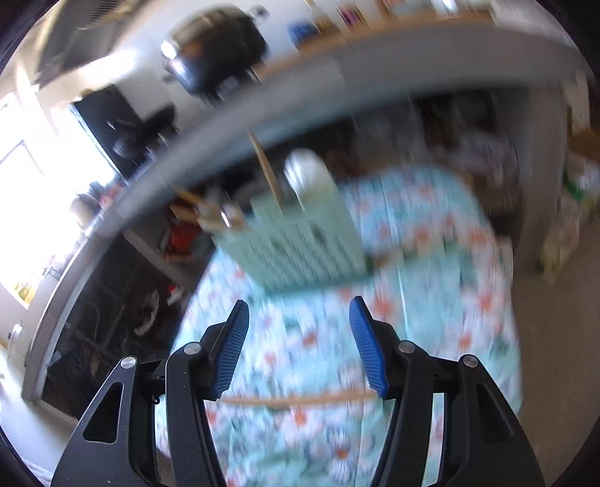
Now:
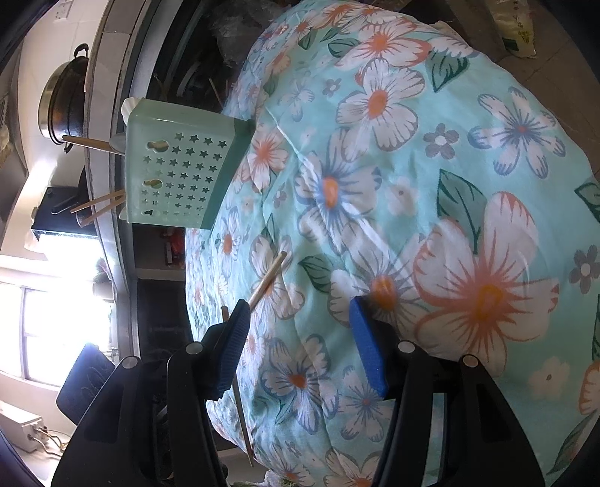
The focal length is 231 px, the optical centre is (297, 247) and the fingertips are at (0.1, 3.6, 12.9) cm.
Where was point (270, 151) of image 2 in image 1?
[389, 310]
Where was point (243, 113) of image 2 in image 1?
[364, 239]
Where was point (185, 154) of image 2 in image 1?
[326, 254]
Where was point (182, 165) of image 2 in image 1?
[313, 257]
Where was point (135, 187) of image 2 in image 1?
[261, 234]
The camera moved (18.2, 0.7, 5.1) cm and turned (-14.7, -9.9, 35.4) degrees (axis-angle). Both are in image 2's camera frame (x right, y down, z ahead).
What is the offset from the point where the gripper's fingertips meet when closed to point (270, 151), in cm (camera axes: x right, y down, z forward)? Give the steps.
Match in image 1: (389, 310)
Lens distortion: too large to triangulate
Estimated depth ≈ 18.6 cm
Right of the camera ≈ -2.4 cm
Down from the camera ≈ -8.3 cm
From the fingertips = (right, down, depth) - fingertips = (-2.4, -8.3, 18.6) - (0.1, 3.6, 12.9) = (-2.5, -11.9, 5.7) cm
Between the fingers? no
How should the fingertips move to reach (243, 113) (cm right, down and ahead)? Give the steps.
Match in image 1: (364, 239)
Lens distortion: too large to triangulate
Estimated depth ≈ 26.5 cm
Right of the camera ≈ -7.3 cm
Down from the camera ≈ -17.9 cm
From the fingertips = (right, down, depth) - fingertips = (-7.3, -17.9, 26.5) - (0.1, 3.6, 12.9) = (-7.4, -21.5, 13.6) cm
Between the fingers? no
